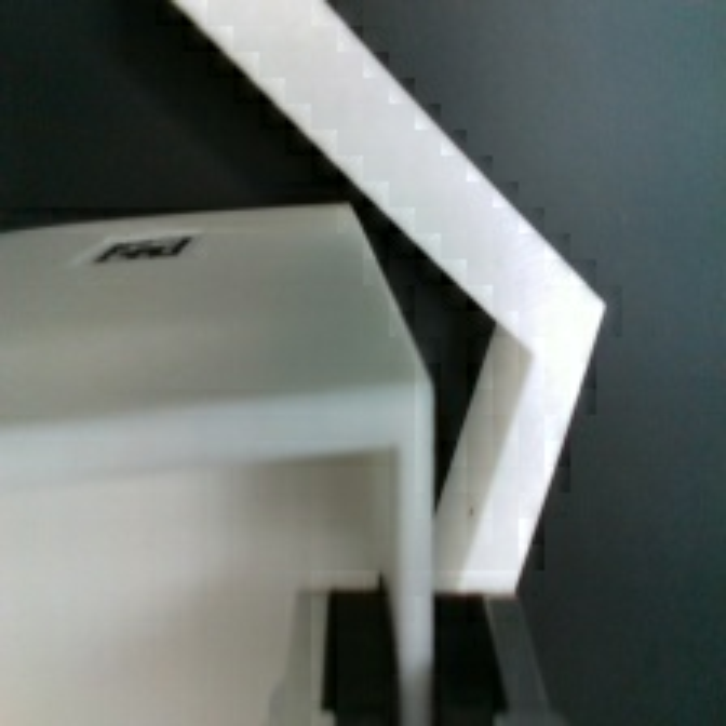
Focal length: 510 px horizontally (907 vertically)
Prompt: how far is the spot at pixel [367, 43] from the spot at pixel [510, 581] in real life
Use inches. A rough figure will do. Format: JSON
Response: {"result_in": 5}

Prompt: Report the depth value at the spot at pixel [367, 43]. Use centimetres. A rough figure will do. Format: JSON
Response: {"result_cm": 18}

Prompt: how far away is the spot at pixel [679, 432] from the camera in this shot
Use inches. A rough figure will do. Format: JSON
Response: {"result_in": 9}

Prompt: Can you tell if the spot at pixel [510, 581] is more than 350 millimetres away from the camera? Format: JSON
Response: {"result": false}

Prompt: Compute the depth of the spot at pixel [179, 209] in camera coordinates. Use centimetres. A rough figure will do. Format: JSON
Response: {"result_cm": 18}

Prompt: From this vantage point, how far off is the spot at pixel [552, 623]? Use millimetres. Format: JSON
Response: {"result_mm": 226}

